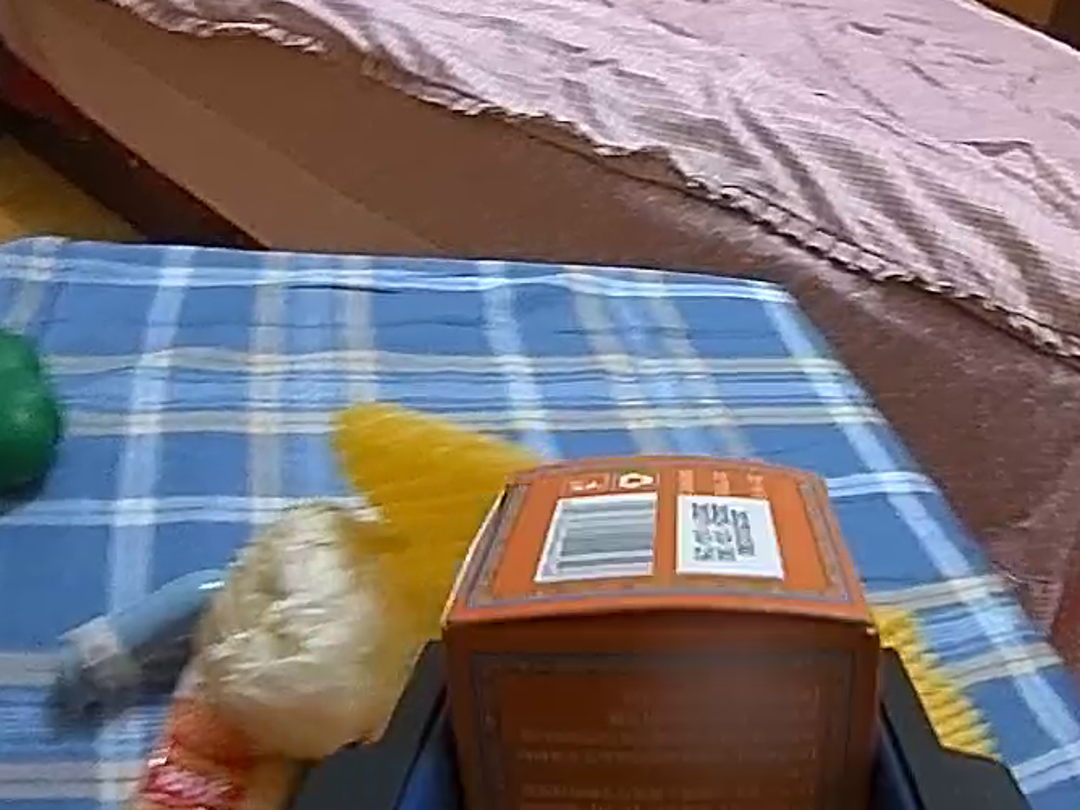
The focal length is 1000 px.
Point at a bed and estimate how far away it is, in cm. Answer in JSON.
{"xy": [686, 57], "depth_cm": 102.8}
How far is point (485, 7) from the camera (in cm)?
105.9
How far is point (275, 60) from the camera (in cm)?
105.2
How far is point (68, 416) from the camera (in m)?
0.319
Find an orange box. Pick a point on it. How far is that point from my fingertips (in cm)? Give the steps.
Where the fingertips would meet: pixel (673, 674), depth ≈ 13.1 cm
Orange box: pixel (662, 768), depth ≈ 9.4 cm
Forward = object depth − fingertip depth = 9.4 − 13.1 = -3.7 cm
Right of the fingertips ≈ -0.1 cm
Down from the fingertips ≈ 0.0 cm
Straight-line distance = √(forward² + right² + down²) = √((-3.7)² + (-0.1)² + 0.0²) = 3.7 cm
